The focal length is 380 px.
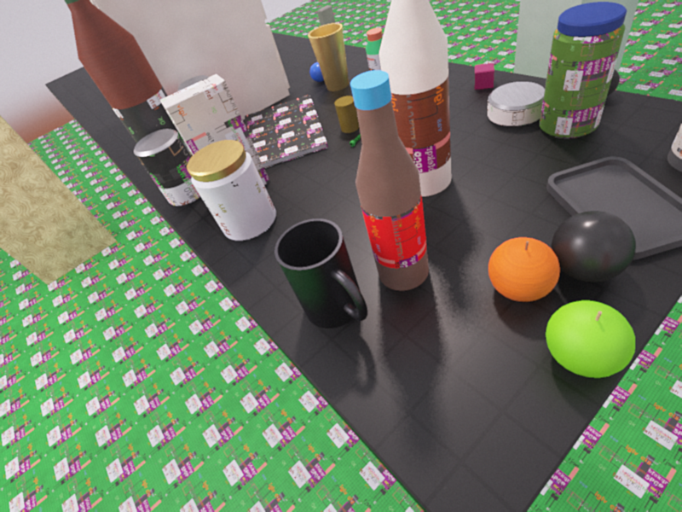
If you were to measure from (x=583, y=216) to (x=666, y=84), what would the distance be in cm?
245.4

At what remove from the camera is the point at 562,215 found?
1.512 feet

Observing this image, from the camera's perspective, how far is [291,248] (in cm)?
41.0

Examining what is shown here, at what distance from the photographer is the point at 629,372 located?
1.17 m

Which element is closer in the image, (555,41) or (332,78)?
(555,41)

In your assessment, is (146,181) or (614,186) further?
(146,181)

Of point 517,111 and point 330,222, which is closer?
point 330,222

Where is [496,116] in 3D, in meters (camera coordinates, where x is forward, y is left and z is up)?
(0.603, -0.244, 0.219)

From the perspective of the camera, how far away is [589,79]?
485 mm

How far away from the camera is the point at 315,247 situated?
0.43m

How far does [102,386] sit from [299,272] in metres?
1.64

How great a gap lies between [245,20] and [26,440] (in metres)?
1.74

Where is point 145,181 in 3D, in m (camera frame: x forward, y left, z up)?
(0.763, 0.389, 0.148)

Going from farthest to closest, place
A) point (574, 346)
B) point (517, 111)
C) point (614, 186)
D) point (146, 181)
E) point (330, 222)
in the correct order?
1. point (146, 181)
2. point (517, 111)
3. point (614, 186)
4. point (330, 222)
5. point (574, 346)

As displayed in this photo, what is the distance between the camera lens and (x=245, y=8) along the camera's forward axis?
0.74 metres

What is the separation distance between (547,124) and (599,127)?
75 millimetres

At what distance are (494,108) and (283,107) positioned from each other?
43.3 cm

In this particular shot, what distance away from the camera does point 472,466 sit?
0.31 meters

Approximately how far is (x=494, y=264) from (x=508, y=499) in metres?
0.20

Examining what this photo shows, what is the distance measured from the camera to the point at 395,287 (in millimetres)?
440

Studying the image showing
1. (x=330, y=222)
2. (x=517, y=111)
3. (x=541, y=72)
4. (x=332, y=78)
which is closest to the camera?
(x=330, y=222)

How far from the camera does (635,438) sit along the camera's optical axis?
1.05 meters

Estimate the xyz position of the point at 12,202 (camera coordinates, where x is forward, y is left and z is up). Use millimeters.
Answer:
(1874, 1604, 260)
